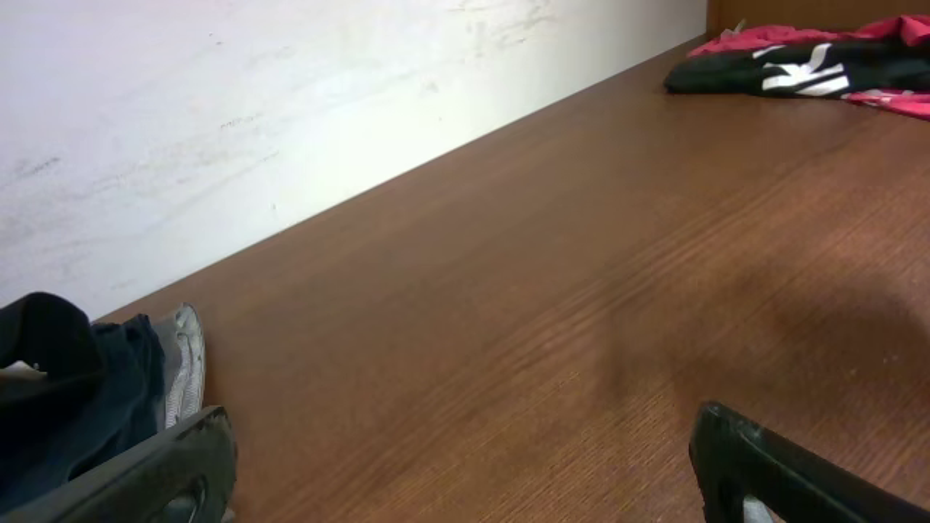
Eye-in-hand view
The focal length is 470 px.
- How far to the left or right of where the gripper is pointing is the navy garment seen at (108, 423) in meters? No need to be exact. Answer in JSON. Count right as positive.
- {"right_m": -0.22}
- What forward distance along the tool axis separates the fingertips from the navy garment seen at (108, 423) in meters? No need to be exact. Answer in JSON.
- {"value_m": 0.14}
